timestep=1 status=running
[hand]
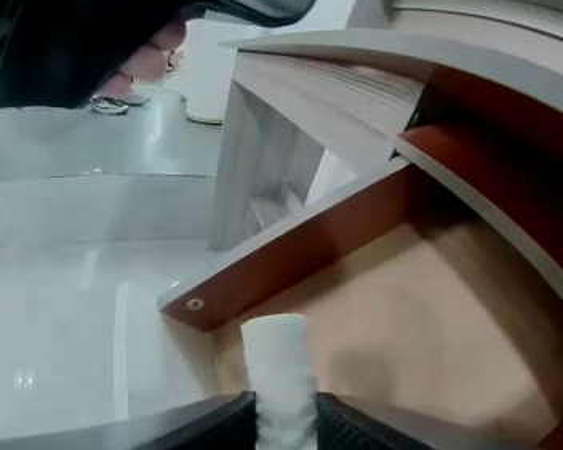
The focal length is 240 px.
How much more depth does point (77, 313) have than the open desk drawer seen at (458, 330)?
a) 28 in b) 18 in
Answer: b
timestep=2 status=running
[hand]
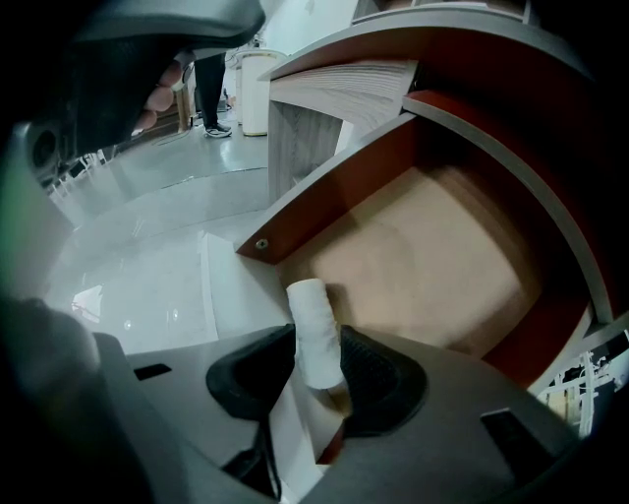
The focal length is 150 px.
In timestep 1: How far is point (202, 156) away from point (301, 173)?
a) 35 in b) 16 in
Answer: b
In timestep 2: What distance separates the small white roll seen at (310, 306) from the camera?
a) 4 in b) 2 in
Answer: a
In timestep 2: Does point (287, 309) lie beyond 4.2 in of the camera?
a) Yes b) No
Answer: a
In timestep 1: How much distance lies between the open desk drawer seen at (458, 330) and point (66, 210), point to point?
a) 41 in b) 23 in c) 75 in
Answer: a
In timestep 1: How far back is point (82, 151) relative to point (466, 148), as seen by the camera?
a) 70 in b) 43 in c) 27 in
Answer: c
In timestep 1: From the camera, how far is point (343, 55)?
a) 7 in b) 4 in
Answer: a
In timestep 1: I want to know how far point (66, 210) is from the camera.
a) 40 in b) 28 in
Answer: b
